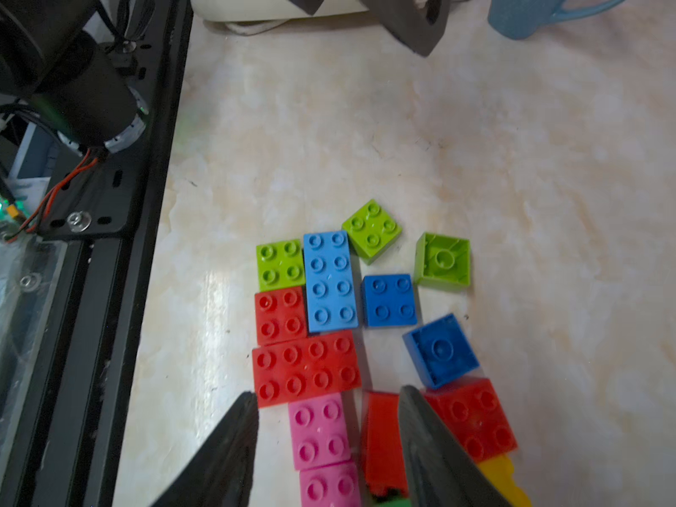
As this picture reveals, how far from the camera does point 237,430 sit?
0.256 feet

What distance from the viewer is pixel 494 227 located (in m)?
0.231

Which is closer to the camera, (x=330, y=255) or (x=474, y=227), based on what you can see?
(x=330, y=255)

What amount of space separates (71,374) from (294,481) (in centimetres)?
15.8

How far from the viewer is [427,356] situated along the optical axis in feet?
0.598

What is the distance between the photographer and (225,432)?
7.5 cm

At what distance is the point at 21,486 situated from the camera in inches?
6.44

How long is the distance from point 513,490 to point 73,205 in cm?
33.2

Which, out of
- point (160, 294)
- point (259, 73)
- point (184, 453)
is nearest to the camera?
point (184, 453)

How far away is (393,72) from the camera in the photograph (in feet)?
0.929

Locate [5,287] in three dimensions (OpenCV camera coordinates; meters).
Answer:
(-0.237, 0.023, 0.193)

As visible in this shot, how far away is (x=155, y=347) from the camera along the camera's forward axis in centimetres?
19.3

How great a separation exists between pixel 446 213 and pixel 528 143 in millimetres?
107

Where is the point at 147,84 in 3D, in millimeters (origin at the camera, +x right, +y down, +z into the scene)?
(-180, -148, 255)

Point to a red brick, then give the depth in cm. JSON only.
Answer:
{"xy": [380, 431], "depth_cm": 15.5}

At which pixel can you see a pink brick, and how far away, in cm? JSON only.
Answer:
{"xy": [318, 429], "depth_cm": 16.5}

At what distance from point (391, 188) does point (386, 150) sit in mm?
37

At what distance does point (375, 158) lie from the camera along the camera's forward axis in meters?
0.248

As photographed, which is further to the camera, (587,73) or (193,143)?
(587,73)
